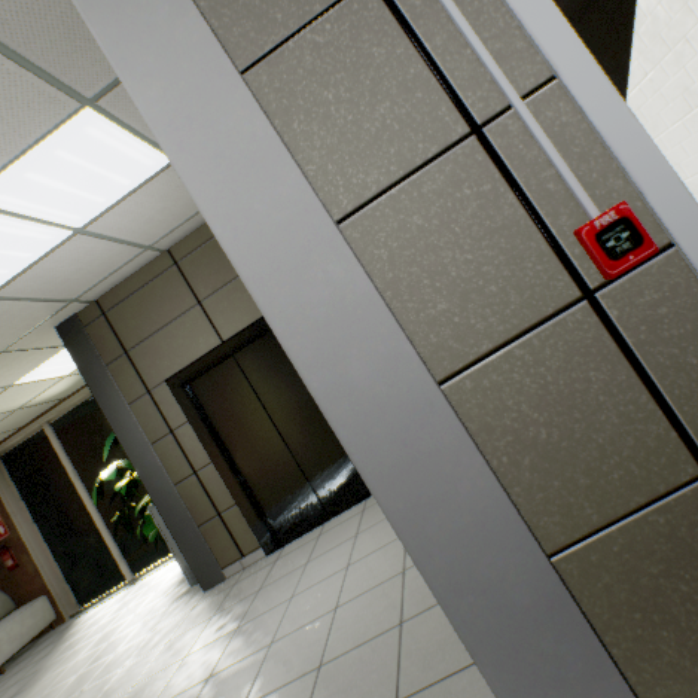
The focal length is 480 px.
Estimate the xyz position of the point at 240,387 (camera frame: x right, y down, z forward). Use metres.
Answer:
(-1.16, 0.39, 5.14)

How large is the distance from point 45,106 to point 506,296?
2.65 m

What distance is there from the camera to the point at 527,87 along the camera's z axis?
1.15 m

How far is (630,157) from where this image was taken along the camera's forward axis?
1121 mm

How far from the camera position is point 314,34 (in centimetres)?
122

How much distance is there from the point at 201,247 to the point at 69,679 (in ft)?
15.3

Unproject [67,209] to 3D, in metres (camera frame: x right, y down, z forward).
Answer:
(-2.06, -1.04, 3.39)

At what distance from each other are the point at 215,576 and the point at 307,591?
198 cm

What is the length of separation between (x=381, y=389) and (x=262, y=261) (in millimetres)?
462

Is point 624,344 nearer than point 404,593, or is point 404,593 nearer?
point 624,344

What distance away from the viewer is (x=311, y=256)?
1.24 metres

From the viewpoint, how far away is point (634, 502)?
3.94 feet

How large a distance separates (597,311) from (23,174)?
324cm

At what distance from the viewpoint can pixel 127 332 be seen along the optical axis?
515cm

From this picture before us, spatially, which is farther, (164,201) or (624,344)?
(164,201)

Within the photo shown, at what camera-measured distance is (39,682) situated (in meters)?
5.81

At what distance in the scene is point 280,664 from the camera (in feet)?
9.53

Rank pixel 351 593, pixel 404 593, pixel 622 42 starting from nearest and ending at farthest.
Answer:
pixel 404 593, pixel 351 593, pixel 622 42

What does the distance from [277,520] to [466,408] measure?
14.4 feet

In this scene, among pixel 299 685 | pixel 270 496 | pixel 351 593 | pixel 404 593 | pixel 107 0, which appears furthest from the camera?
pixel 270 496

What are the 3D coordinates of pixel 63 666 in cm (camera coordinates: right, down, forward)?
(-335, 367, 586)

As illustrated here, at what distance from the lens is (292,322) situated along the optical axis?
49.5 inches

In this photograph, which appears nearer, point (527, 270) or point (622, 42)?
point (527, 270)
